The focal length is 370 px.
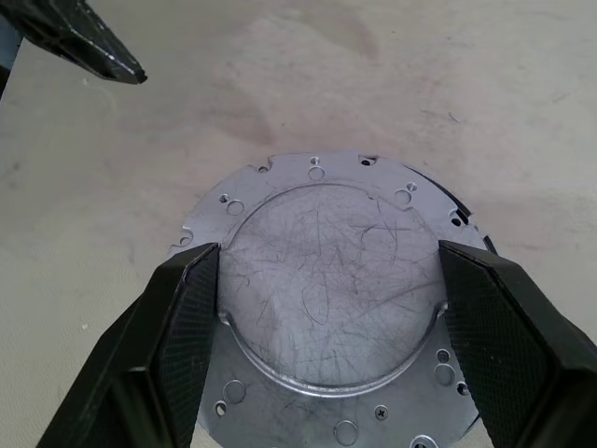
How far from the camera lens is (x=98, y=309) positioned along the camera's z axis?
132mm

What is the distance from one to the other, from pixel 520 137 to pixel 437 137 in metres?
0.03

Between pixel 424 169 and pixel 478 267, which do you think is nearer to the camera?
pixel 478 267

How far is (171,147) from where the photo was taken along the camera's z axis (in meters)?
0.16

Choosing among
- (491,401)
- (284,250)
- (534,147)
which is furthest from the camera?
(534,147)

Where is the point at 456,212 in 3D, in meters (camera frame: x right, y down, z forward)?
(0.048, -0.004, 0.109)

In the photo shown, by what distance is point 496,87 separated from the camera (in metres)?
0.16

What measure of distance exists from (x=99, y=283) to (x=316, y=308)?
8.9 cm

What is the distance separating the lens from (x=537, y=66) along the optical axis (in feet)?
0.54

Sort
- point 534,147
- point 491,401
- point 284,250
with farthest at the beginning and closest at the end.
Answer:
point 534,147 → point 284,250 → point 491,401

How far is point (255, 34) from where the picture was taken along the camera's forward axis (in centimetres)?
18.9

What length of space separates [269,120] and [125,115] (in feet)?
0.23

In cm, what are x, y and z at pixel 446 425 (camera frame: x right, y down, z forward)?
(3.5, 4.5, 8.3)

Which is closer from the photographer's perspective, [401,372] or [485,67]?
[401,372]

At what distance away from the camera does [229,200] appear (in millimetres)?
112

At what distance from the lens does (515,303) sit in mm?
66

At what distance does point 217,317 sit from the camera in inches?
3.76

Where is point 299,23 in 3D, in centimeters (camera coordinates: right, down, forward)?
(0.4, -10.4, 19.0)

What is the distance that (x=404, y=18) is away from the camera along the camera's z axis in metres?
0.18

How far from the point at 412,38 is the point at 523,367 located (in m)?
0.16

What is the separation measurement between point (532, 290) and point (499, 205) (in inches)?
3.11

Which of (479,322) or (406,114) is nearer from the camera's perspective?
(479,322)

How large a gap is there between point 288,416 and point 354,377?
1.8cm
